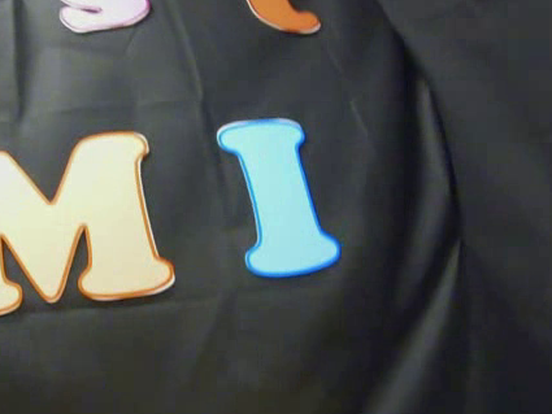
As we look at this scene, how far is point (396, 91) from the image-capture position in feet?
3.017

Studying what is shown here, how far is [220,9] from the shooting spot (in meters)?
0.841

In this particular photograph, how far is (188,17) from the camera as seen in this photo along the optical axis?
80.7cm

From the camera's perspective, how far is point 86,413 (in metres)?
0.511

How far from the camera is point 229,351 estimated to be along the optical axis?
1.982ft

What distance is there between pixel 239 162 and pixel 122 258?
27.6 centimetres

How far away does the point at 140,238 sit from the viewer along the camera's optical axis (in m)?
0.614

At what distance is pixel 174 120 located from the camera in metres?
0.711

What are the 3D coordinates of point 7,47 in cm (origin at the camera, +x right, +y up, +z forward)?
(-46.2, 38.7, 64.0)

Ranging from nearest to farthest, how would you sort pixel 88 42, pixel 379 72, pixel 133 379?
pixel 133 379
pixel 88 42
pixel 379 72

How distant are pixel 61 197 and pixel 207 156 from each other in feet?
0.845

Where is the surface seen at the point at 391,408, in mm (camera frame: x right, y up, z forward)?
(265, -396, 706)

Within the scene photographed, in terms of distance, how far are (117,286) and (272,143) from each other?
395 mm

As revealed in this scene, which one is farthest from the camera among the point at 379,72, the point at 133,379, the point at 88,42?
the point at 379,72

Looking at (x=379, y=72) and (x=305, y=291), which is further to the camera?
(x=379, y=72)

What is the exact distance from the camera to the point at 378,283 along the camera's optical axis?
736 mm

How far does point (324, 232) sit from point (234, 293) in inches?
7.90

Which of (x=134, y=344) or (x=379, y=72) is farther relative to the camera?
(x=379, y=72)

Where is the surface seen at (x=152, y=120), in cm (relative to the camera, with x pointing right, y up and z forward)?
(-20.2, 17.6, 69.7)

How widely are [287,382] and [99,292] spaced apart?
348 millimetres

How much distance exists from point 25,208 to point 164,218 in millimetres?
224

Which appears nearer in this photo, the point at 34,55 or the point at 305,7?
the point at 34,55

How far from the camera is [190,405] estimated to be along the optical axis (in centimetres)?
56.6
